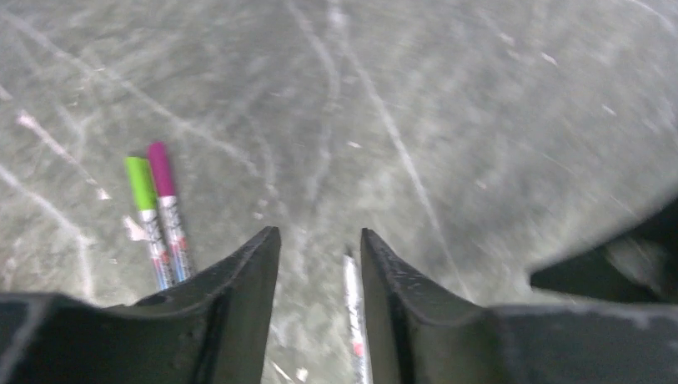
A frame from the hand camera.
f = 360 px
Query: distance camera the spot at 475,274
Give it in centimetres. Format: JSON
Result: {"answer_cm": 28.3}
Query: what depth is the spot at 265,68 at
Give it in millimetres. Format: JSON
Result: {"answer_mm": 290}
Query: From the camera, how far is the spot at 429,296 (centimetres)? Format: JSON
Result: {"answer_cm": 8.0}
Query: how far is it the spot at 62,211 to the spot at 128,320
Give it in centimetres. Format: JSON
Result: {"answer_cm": 28.8}
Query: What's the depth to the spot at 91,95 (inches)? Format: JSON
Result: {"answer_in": 10.9}
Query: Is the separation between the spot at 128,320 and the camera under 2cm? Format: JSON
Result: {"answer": false}
